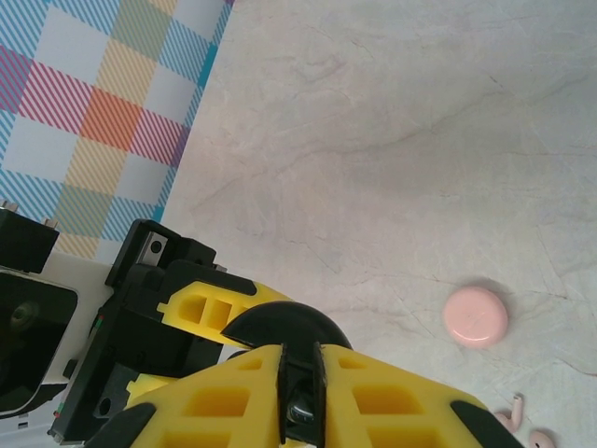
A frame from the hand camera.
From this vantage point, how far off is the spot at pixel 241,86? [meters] 0.610m
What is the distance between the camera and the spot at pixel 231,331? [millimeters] 120mm
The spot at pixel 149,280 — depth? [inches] 5.9in
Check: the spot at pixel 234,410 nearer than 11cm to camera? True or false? True
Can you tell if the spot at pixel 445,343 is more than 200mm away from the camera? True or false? True
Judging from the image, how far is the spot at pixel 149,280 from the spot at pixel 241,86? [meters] 0.526m
